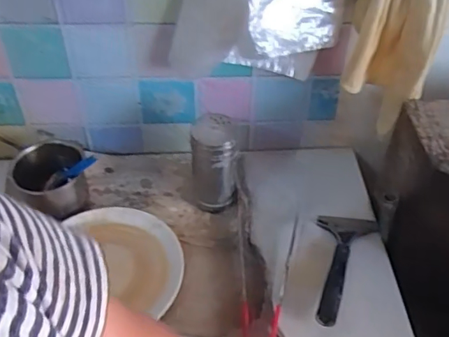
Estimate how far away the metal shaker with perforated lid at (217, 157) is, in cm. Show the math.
Edge pixels: (212, 113), (217, 211)
Actual size ≈ 16.1 cm
Apparent size = sqrt((217 - 212)^2 + (211 - 113)^2) = 98 px
Focal length ≈ 510 px
Distance from the camera = focal length * actual size / apparent size = 510 * 16.1 / 98 = 83.8 cm
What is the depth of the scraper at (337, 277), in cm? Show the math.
Edge pixels: (331, 217), (331, 326)
Actual size ≈ 17.0 cm
Apparent size = 326 - 217 = 109 px
Distance from the camera = focal length * actual size / apparent size = 510 * 17.0 / 109 = 79.5 cm
